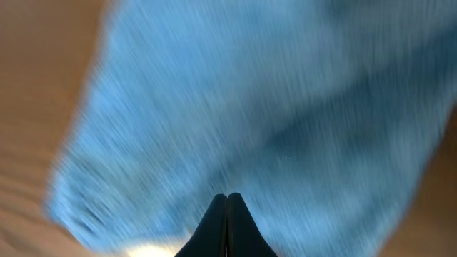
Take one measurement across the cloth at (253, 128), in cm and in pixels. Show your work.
Real size ~ 25.2 cm
Edges: (73, 128), (443, 128)
Size in pixels = 443 - 73 = 370 px
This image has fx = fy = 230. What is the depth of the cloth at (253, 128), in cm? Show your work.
Depth = focal length * real size / size in pixels = 230 * 25.2 / 370 = 15.7 cm
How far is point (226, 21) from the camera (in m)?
0.164
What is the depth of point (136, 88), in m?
0.166
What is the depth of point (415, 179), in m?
0.146
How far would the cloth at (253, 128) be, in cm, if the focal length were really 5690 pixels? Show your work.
Depth = focal length * real size / size in pixels = 5690 * 25.2 / 370 = 387.5 cm
